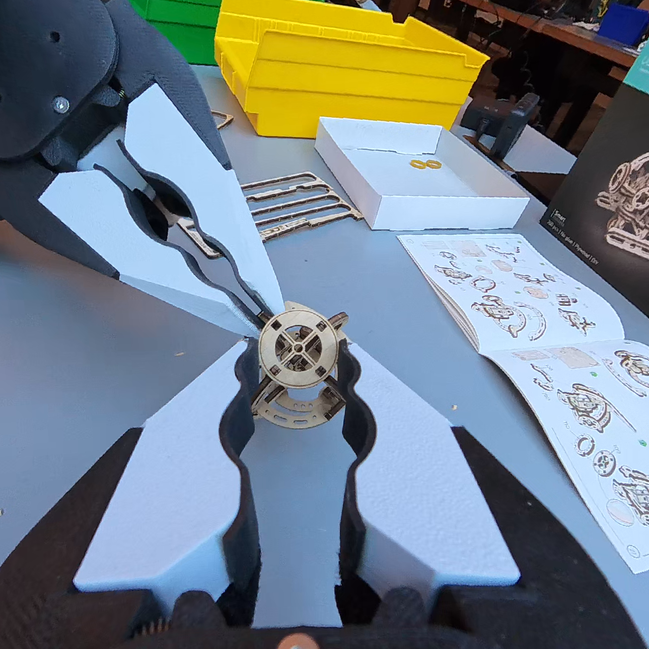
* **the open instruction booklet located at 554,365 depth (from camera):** 0.288 m
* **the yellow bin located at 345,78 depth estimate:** 0.505 m
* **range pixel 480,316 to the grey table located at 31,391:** 0.295 m
